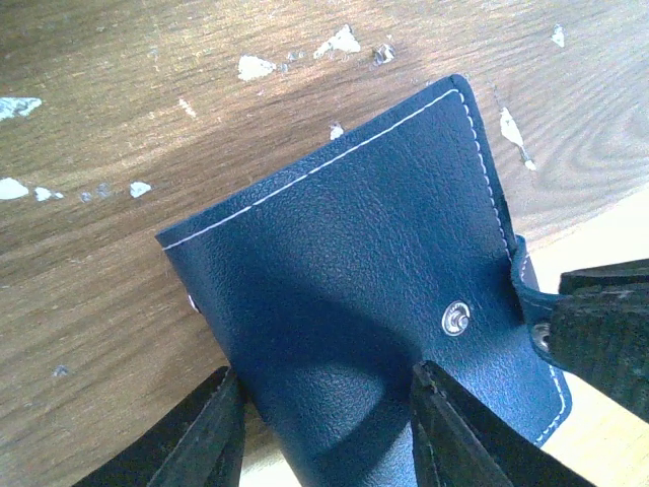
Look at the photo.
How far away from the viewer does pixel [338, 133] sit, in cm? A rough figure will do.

10 cm.

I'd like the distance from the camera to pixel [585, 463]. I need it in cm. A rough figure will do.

15 cm.

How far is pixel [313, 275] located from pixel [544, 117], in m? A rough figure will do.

0.10 m.

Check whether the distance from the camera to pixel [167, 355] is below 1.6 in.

No.

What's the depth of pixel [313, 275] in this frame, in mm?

84 mm.

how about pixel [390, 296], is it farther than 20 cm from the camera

No.

